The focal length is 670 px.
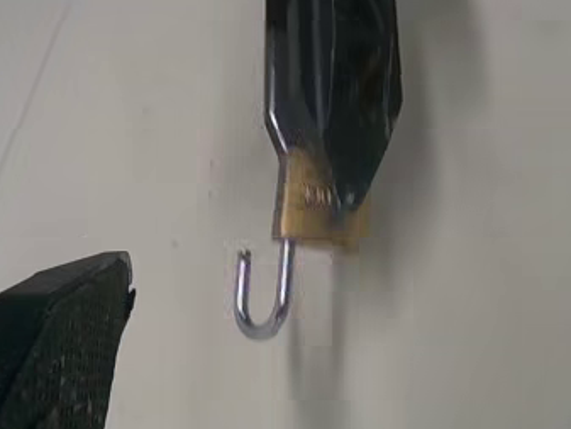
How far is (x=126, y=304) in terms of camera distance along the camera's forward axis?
10.5 centimetres

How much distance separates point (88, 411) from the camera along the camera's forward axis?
8.4 cm

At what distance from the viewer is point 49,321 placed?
73 mm

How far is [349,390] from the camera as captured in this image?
0.18 metres

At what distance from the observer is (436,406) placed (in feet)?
0.53

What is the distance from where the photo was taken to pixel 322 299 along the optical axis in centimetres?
19.8

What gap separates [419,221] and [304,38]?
69 millimetres

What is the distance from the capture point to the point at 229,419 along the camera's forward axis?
0.636 ft

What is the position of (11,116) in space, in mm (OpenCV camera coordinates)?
(-171, -61, 419)

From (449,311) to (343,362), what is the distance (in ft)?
0.11

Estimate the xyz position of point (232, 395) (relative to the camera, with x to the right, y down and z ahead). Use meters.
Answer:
(-0.015, 0.054, 0.198)

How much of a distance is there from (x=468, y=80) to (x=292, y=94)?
8.3cm

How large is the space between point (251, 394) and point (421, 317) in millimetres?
55

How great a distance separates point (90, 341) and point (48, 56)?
393mm

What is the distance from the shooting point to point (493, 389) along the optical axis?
155 millimetres

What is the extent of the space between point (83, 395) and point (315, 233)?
0.09 metres

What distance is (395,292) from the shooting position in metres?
0.18

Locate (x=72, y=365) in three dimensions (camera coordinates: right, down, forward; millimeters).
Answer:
(-25, 18, 79)
